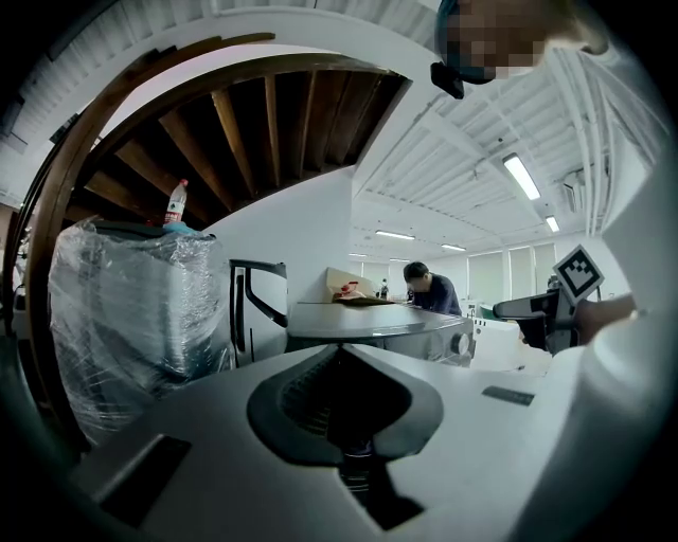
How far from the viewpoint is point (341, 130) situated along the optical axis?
4.108 feet

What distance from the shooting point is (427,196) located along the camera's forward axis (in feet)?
8.478

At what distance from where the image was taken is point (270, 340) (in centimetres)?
103.6

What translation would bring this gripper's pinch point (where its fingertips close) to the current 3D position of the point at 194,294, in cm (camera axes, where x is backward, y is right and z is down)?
(-22.7, -38.1, 1.7)

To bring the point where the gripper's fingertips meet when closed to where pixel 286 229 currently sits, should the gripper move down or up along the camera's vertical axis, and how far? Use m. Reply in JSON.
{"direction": "up", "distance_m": 0.471}

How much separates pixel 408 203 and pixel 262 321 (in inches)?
125.56

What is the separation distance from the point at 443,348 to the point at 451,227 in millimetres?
4393

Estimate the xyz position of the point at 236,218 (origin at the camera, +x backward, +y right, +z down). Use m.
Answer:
(-1.486, -1.045, -0.519)

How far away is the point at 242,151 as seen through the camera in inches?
36.59

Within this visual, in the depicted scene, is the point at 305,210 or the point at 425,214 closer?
the point at 305,210

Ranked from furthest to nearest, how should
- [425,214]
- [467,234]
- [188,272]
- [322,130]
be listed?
[467,234]
[425,214]
[322,130]
[188,272]

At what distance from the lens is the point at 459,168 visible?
5.634ft

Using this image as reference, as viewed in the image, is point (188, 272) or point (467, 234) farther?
point (467, 234)

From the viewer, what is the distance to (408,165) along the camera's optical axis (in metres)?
1.902

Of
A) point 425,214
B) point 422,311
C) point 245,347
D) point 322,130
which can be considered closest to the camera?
point 422,311

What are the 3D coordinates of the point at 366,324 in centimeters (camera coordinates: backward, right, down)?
(-41.1, 7.9, 15.2)

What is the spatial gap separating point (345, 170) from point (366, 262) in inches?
164.14

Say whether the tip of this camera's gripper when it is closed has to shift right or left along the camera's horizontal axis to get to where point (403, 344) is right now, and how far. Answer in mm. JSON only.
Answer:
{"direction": "right", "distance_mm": 146}

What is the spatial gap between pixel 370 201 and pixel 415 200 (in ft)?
3.147

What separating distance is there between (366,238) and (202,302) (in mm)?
4636

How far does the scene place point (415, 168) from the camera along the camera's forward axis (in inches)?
76.42

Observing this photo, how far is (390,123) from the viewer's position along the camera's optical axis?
108.9 cm

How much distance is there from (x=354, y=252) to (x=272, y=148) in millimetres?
4641

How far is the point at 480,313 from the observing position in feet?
13.689

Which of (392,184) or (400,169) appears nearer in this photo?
(400,169)

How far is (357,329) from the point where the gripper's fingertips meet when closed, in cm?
27.1

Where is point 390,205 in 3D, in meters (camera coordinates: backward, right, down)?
(-2.815, 1.010, -1.168)
